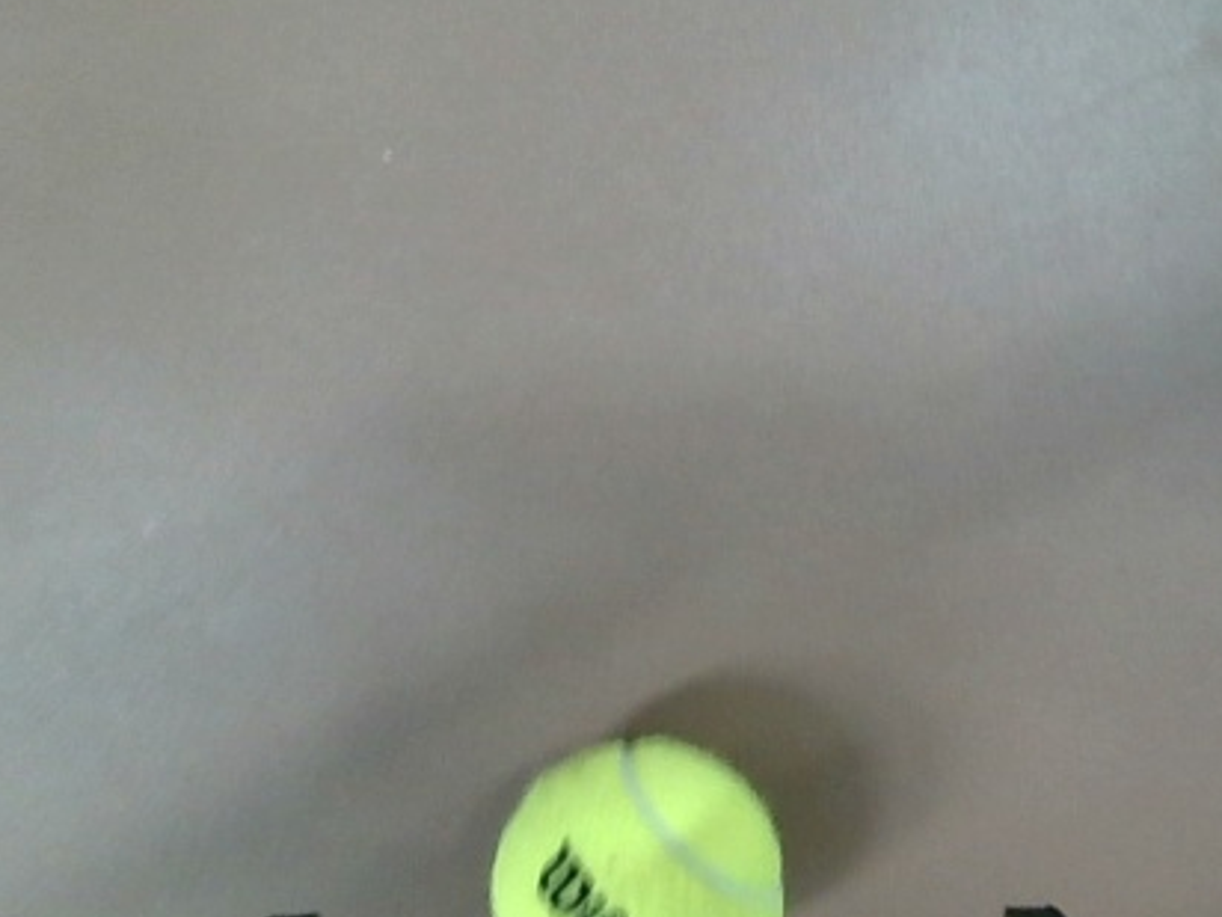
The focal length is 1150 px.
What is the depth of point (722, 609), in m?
0.294
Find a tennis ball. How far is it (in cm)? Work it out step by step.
Position in the image: (639, 853)
Edges: (490, 894), (781, 894)
Apparent size = 781 - 490 = 291 px
Physical size ≈ 6.7 cm
Distance from the camera = focal length * physical size / apparent size = 1150 * 6.7 / 291 = 26.5 cm
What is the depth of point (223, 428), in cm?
29.0
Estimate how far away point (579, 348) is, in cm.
28.2
